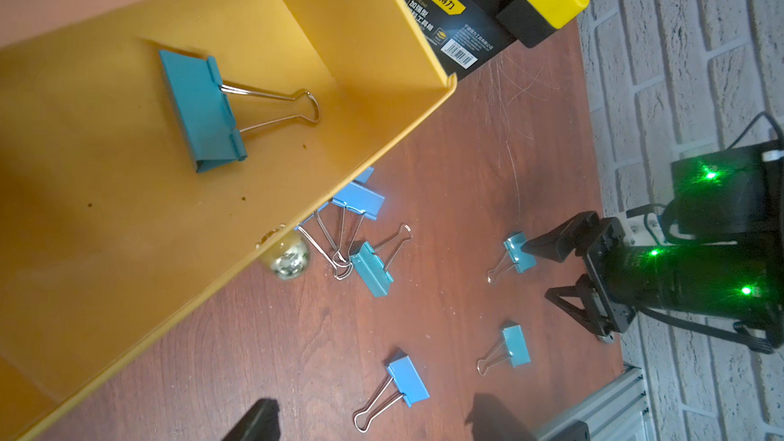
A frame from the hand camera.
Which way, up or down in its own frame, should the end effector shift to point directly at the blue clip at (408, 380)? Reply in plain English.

To aim directly at the blue clip at (408, 380), the end effector must shift, in its own frame, down.

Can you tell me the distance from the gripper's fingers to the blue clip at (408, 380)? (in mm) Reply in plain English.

Distance from the claw tips to the blue clip at (408, 380) is estimated at 238mm.

